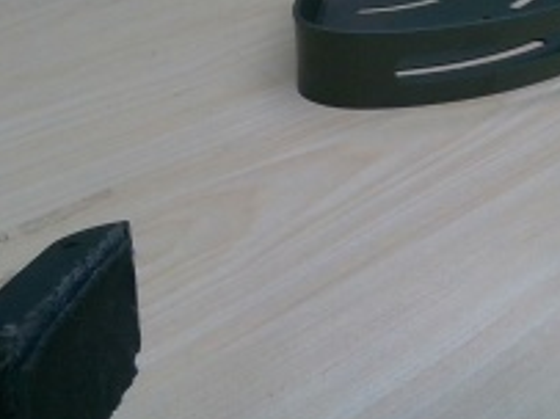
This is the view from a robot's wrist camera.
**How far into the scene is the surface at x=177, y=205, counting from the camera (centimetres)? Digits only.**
25.8

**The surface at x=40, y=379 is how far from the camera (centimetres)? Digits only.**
6.9

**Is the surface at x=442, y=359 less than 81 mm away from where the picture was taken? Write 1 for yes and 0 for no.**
0

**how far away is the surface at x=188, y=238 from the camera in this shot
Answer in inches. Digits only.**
9.5

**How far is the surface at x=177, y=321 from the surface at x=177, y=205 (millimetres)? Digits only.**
62

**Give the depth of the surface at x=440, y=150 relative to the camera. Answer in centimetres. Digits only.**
26.8

